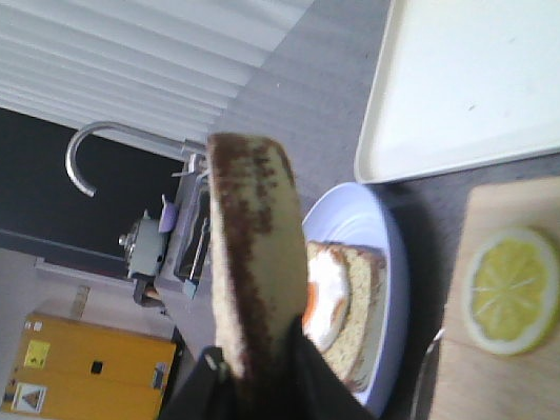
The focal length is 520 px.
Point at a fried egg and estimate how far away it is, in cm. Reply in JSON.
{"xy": [327, 268], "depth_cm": 39.2}
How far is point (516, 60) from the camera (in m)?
0.298
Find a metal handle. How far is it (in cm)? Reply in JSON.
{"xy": [96, 125], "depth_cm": 138.4}
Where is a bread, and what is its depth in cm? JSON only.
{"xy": [351, 357], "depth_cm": 34.4}
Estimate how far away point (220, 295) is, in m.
0.106
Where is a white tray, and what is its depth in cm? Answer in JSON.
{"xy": [481, 83], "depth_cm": 32.4}
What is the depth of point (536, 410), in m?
0.208
